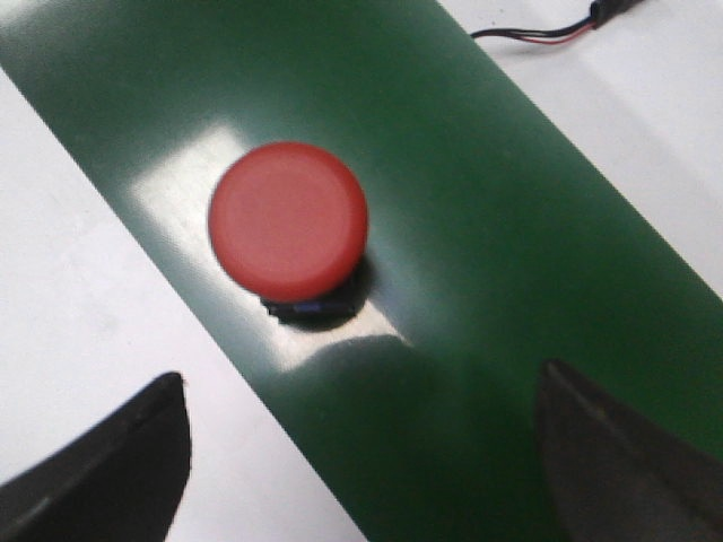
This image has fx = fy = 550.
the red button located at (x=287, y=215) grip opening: 1.4 in
